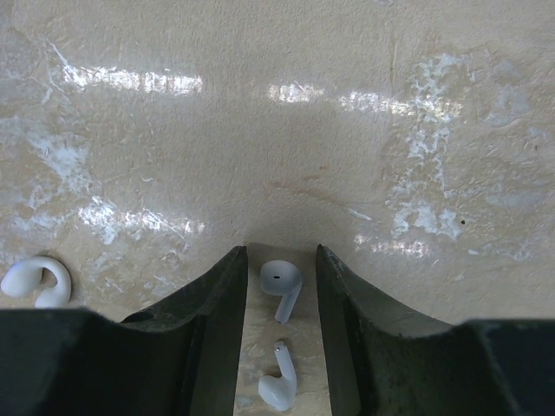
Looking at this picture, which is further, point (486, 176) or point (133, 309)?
point (133, 309)

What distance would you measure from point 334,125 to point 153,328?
0.343 feet

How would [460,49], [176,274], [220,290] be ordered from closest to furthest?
1. [220,290]
2. [460,49]
3. [176,274]

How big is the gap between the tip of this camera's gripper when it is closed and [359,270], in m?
0.04

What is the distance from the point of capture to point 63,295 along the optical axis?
156 mm

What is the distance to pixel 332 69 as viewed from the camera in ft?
0.44

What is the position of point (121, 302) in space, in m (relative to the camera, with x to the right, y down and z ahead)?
(-0.078, 0.043, 0.163)

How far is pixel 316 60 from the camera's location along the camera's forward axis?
133 mm

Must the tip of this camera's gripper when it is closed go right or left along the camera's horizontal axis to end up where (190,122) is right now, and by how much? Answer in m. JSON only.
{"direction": "left", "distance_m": 0.038}

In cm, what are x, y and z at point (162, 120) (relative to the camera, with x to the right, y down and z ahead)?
(-5.1, -3.9, 14.2)

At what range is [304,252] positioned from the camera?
15.2 cm

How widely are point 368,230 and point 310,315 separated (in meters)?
0.05

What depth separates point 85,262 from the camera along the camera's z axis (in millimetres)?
159

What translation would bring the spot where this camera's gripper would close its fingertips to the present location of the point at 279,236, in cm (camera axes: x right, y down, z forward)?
(-0.1, -0.8, 0.1)

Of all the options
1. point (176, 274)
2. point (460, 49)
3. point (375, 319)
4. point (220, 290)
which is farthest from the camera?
point (176, 274)

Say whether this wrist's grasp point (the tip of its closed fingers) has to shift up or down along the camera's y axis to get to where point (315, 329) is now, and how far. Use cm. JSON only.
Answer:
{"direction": "down", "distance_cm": 3.7}

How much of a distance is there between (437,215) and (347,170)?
0.143ft

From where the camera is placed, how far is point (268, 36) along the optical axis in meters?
0.13

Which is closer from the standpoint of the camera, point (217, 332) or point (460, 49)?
point (217, 332)

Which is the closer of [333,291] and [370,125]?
[333,291]

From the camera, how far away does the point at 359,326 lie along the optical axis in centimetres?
6.9

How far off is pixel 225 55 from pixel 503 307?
0.16 metres

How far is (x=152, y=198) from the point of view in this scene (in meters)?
0.15

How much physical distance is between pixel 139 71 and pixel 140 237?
0.07 metres

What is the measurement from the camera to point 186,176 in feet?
0.48

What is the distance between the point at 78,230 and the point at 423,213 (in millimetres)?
154

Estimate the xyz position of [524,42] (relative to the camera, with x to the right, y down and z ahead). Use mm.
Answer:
(91, -65, 128)
